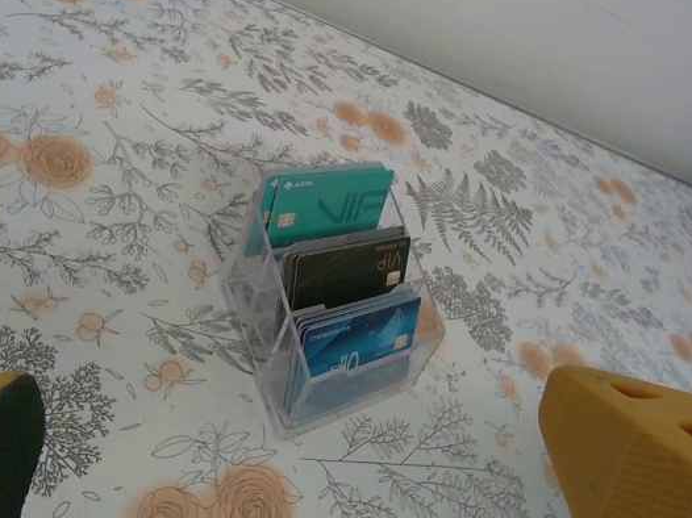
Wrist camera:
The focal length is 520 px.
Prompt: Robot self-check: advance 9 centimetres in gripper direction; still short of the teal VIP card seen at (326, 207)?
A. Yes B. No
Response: A

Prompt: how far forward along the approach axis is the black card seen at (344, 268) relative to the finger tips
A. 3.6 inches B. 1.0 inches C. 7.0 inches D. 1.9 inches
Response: C

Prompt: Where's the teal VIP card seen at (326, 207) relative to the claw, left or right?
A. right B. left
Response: A

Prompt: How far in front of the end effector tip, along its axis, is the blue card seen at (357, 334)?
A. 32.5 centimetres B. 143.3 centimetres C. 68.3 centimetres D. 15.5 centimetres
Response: D

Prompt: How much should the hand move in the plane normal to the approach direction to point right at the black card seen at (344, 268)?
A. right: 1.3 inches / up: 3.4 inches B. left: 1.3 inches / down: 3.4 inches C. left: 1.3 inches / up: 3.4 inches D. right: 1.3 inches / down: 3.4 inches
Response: D

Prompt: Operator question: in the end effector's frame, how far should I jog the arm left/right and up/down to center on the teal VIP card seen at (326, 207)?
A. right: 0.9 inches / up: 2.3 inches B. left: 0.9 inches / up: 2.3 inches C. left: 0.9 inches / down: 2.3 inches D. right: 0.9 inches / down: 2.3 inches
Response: D

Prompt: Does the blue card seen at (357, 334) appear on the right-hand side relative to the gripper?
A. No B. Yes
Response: B

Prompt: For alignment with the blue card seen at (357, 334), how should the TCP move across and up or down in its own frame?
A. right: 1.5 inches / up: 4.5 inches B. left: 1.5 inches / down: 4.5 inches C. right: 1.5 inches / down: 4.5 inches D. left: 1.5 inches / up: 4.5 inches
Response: C

